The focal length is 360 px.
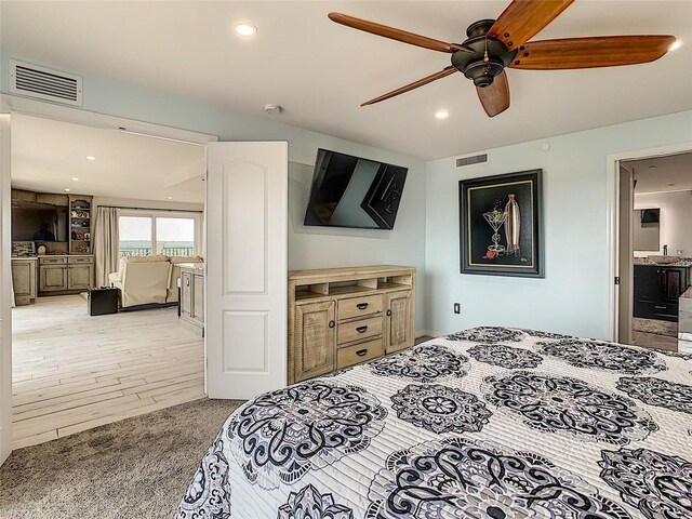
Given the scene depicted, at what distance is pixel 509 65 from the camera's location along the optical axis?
172 cm

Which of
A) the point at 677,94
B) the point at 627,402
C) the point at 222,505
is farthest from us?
the point at 677,94

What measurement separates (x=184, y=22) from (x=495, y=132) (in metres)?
2.96

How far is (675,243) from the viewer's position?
665cm

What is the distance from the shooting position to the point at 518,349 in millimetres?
1851

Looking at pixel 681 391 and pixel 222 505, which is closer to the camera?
pixel 222 505

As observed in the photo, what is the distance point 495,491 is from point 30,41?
305cm

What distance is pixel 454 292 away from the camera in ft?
15.1

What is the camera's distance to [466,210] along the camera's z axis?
173 inches

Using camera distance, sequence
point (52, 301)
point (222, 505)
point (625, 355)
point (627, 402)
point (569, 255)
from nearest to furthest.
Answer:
1. point (222, 505)
2. point (627, 402)
3. point (625, 355)
4. point (569, 255)
5. point (52, 301)

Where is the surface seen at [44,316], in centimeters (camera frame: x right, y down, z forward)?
(-507, 96, 598)

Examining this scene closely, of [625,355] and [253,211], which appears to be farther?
[253,211]

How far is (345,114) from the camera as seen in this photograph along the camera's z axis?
313 cm

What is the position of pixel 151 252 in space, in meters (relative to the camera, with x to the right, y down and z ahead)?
(-5.24, -0.19, 9.60)

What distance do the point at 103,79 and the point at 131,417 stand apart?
2417 millimetres

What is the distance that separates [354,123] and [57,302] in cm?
761

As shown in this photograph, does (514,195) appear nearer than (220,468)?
No

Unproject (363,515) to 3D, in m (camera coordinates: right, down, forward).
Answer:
(0.04, 0.53, 0.74)

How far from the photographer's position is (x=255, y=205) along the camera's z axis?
2.93 meters

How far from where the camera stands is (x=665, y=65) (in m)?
2.26

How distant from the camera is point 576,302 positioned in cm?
364

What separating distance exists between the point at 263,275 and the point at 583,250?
124 inches

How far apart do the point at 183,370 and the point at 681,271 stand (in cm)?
689
